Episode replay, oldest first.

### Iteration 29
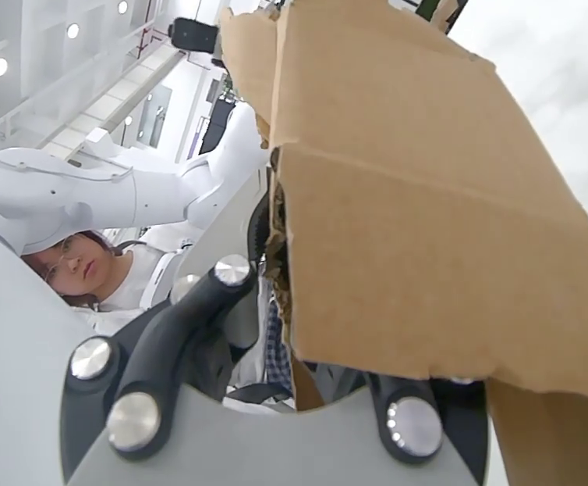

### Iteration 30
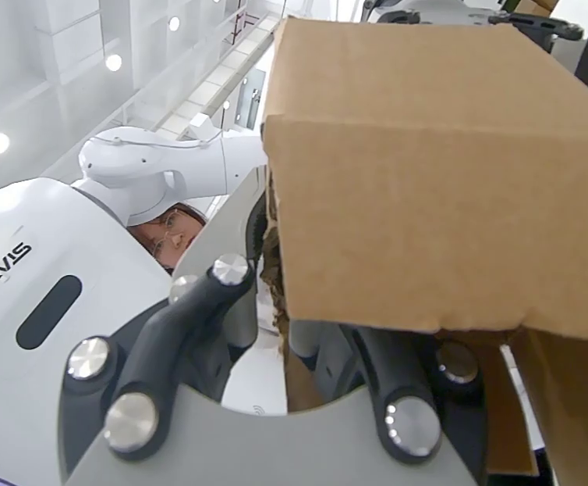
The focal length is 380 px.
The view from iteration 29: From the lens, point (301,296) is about 0.07 m away.
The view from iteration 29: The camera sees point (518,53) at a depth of 0.38 m.
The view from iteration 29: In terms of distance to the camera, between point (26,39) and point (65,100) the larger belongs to point (65,100).
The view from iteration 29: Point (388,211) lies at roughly 0.08 m from the camera.
